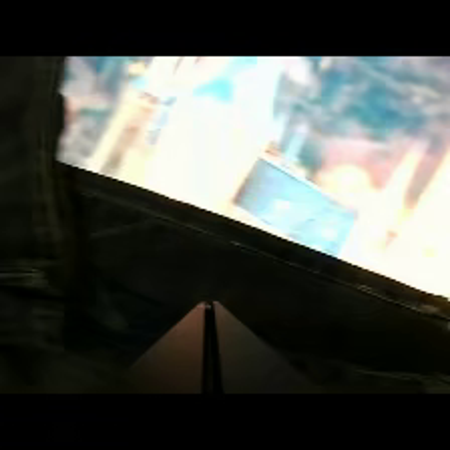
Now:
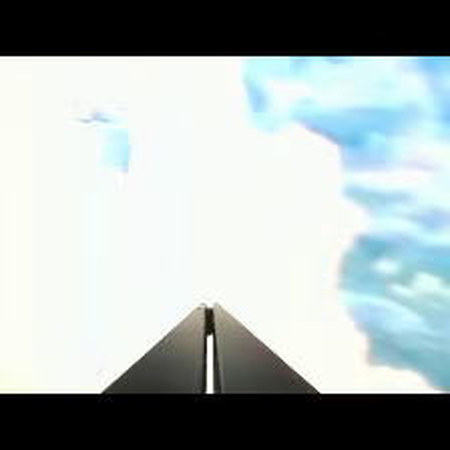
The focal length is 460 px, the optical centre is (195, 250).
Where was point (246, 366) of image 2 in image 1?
on the gripper
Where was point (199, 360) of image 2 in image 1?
on the gripper
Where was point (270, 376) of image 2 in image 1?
on the gripper
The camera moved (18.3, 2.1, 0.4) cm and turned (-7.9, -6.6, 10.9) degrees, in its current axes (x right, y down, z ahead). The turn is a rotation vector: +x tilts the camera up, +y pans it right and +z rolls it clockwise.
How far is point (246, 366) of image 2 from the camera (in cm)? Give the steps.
Same point in image 1: it moves with the camera, so can't triangulate
Depth: about 13.9 cm
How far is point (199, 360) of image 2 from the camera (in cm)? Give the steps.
Same point in image 1: it moves with the camera, so can't triangulate
Depth: about 13.7 cm
